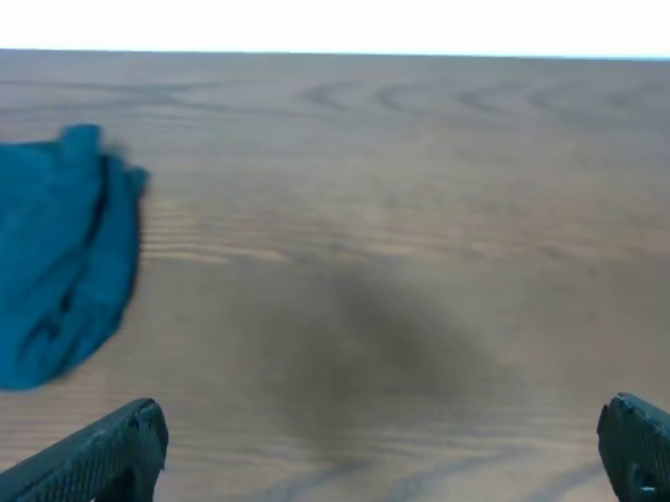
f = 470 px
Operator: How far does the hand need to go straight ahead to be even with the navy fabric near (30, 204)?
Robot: The approach depth from the fingertips to the navy fabric near (30, 204) is about 12.2 inches.
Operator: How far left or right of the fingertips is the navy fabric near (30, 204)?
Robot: Lining my fingers up with the navy fabric near (30, 204) takes a sideways move of 12.2 inches to the left.
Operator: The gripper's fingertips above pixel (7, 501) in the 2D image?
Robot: Yes.
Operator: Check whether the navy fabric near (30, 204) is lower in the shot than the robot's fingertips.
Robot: No.
